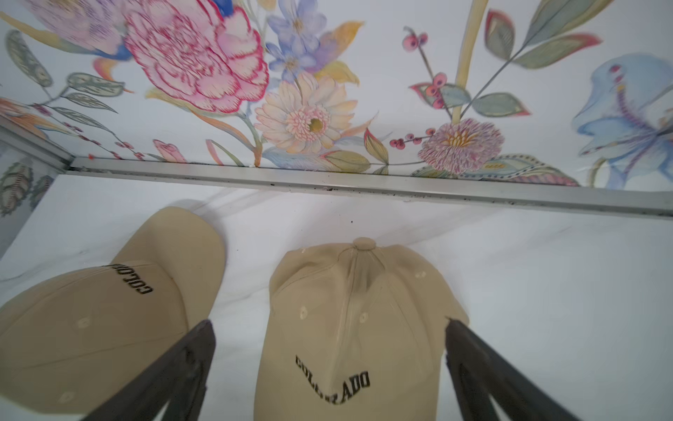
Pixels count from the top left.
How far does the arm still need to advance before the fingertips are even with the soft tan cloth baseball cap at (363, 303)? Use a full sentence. The approach depth from the fingertips to the soft tan cloth baseball cap at (363, 303) is about 2.2 inches.
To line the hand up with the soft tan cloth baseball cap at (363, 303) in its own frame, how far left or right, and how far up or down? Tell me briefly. It's 0.9 inches right and 1.8 inches down.
